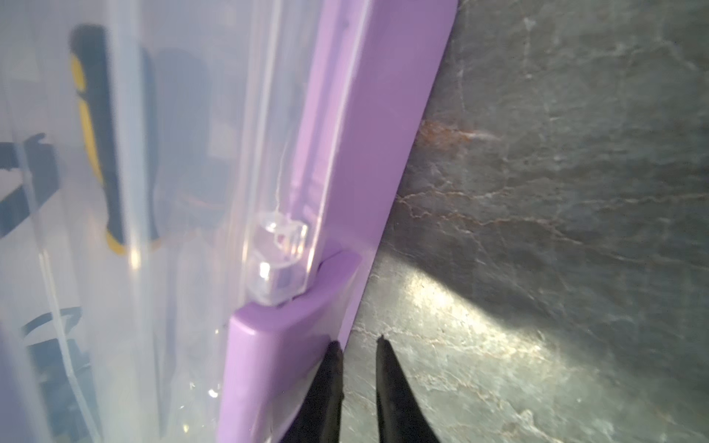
Tell me the distance from the viewpoint to the spot at pixel [578, 19]. I need it in cm. Answer in a sentence.
The spot at pixel [578, 19] appears at a camera distance of 7.9 centimetres.
How far away from the viewer does the spot at pixel [522, 247] sit? I need it in cm. Answer in a sentence.
Seen from the camera, the spot at pixel [522, 247] lies at a depth of 9.7 centimetres.
What's the 3D distance the spot at pixel [616, 69] to the spot at pixel [392, 412]? I need it in cm. Answer in a sentence.
From the spot at pixel [616, 69] to the spot at pixel [392, 412] it is 11.5 centimetres.
How far is the spot at pixel [371, 340] from where the picture was taken? I need it in cm. Answer in a sentence.
The estimated depth of the spot at pixel [371, 340] from the camera is 14.3 centimetres.
Could you check which is nearer to the camera, the spot at pixel [392, 412] or the spot at pixel [482, 149]? Answer in a sentence.
Of the spot at pixel [392, 412] and the spot at pixel [482, 149], the lower depth value goes to the spot at pixel [392, 412].
